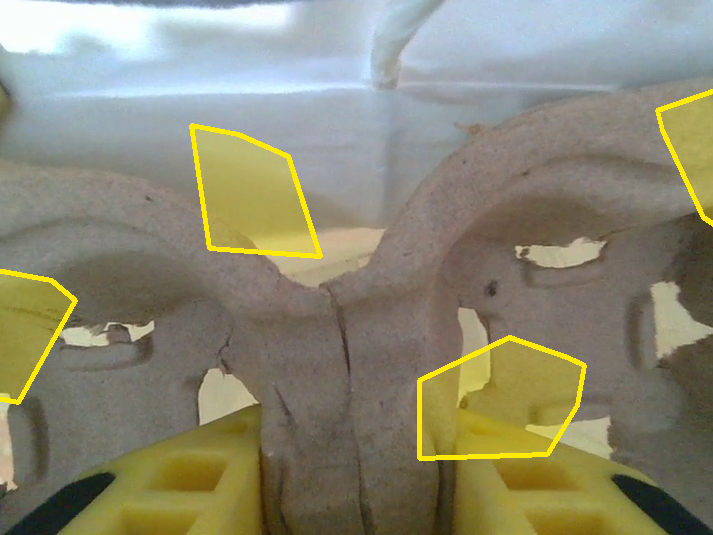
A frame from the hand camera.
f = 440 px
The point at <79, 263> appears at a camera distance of 2.7 inches.
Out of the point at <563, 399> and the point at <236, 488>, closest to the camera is the point at <236, 488>.
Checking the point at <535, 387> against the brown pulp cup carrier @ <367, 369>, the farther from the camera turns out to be the point at <535, 387>.
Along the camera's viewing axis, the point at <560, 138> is 2.5 inches out.
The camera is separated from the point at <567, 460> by 2.7 inches.
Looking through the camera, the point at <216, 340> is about 3.7 inches away.
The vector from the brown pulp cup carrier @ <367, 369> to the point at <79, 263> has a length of 1.9 inches.
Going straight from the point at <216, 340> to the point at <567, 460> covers 2.8 inches.
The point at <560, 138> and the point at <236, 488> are 2.7 inches apart.
